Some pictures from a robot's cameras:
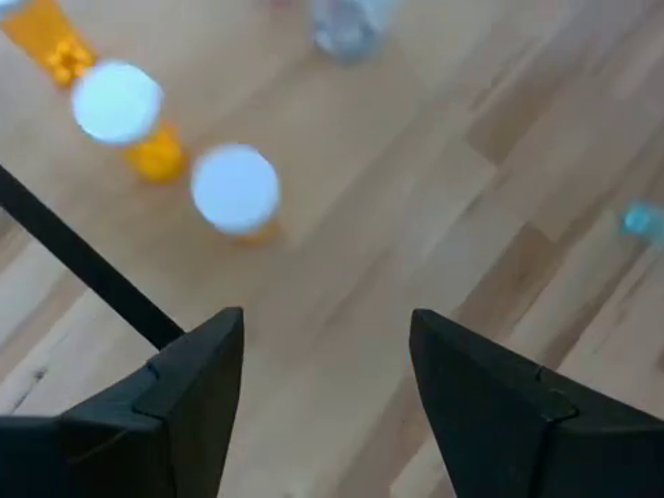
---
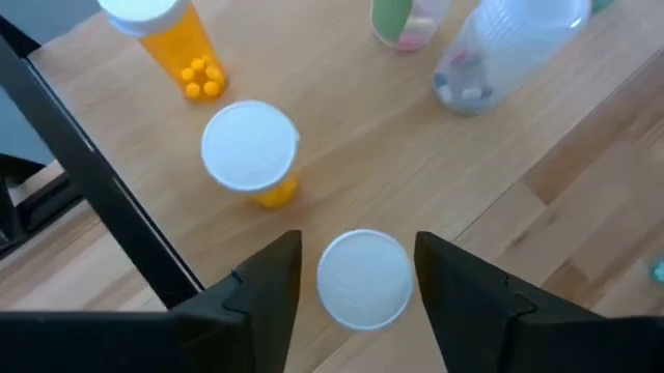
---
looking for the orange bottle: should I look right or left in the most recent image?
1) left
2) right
1)

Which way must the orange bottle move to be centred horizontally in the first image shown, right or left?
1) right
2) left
1)

